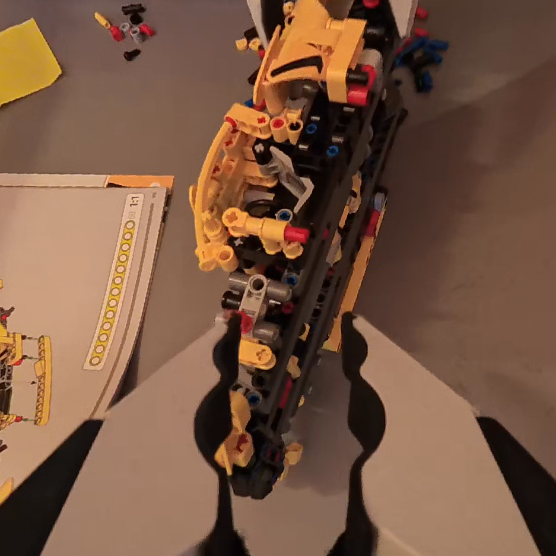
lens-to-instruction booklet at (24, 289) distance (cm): 33
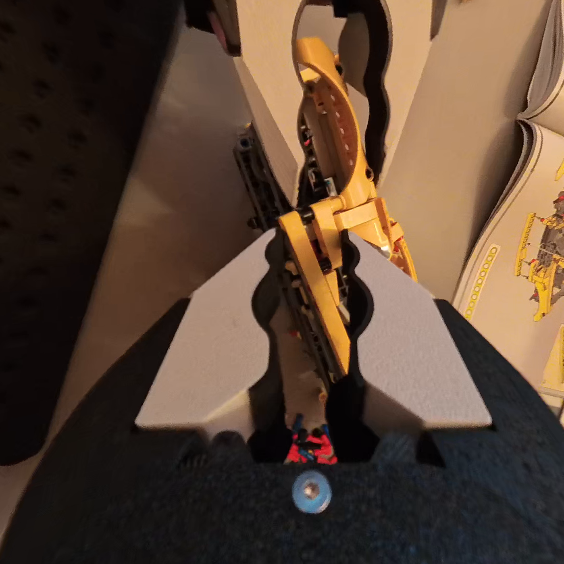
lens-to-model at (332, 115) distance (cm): 15
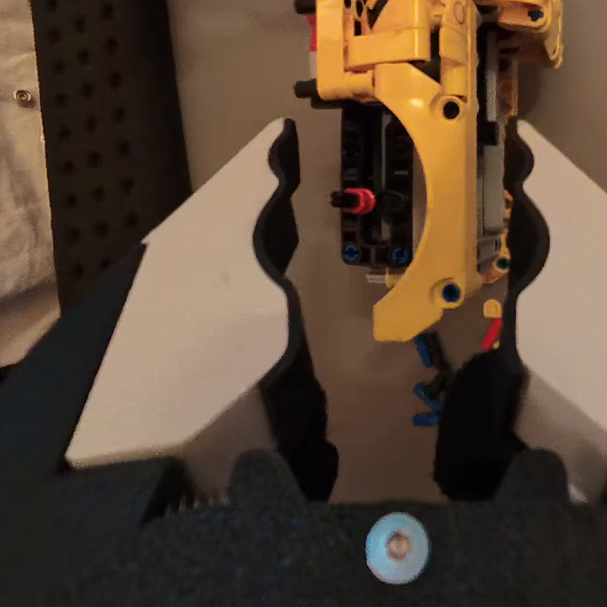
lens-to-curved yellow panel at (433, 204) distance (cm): 13
